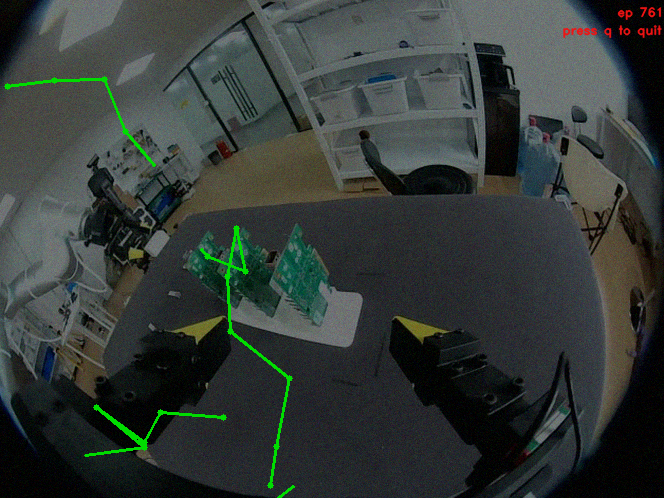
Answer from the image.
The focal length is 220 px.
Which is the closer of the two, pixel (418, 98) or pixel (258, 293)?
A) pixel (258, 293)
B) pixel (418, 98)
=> A
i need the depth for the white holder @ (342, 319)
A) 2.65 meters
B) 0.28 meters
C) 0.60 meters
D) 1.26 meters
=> B
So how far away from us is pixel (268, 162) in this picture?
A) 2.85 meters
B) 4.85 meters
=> A
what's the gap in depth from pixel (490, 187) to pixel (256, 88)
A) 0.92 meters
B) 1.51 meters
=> B
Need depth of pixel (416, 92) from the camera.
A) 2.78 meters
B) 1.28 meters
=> B
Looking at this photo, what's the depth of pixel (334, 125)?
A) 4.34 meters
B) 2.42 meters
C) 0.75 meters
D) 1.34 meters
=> D
